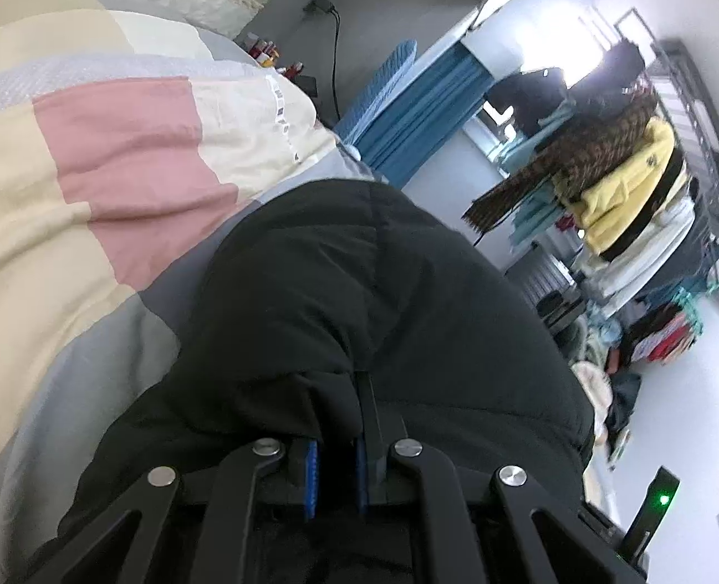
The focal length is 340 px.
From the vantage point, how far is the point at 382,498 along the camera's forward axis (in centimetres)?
6.5

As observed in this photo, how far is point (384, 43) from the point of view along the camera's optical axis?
3.389 feet

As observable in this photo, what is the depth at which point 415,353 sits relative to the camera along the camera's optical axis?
15.2 cm

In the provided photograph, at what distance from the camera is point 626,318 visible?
1749mm

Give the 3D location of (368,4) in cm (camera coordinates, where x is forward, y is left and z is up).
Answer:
(95.6, -6.0, 109.8)

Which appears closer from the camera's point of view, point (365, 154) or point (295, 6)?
point (295, 6)

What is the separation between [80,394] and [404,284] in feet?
0.551

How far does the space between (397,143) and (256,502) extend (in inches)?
82.79

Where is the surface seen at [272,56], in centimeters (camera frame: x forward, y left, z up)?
(91.6, 27.6, 79.3)

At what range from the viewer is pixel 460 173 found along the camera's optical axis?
81.23 inches

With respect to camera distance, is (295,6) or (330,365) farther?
(295,6)

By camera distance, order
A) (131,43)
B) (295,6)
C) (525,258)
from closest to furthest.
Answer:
(131,43) < (295,6) < (525,258)

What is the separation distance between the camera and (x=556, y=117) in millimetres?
1298

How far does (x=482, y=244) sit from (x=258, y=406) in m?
2.422

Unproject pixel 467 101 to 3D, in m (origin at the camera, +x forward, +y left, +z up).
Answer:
(1.728, -0.659, 1.126)

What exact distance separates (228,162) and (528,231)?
5.558ft

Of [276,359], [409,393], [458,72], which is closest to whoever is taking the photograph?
[276,359]

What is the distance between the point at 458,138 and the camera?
195.1 cm

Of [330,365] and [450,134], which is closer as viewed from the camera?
[330,365]

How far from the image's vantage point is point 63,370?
0.114 m

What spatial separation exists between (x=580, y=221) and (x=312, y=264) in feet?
4.716

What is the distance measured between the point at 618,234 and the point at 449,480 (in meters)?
1.450

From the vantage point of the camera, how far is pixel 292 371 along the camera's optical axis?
0.095 m
